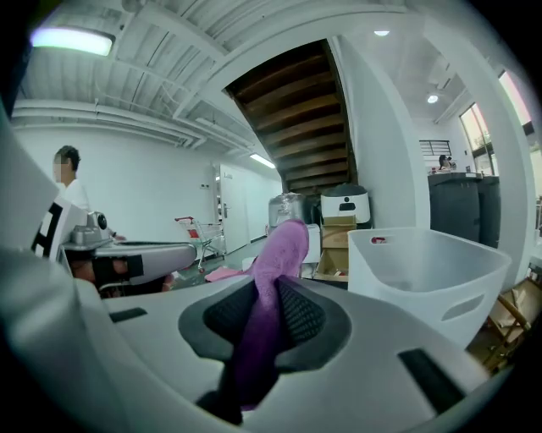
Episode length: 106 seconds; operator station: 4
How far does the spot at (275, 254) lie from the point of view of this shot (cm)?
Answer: Approximately 11 centimeters.
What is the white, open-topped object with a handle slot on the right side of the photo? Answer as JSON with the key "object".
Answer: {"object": "plastic bin"}
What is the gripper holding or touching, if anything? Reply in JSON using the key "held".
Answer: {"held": "a purple cloth-like item"}
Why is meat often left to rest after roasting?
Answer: Resting lets the juices settle back into the meat so it stays moist when cut.
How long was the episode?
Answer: The episode lasted 106 seconds.
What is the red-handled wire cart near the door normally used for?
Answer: Carrying shopping
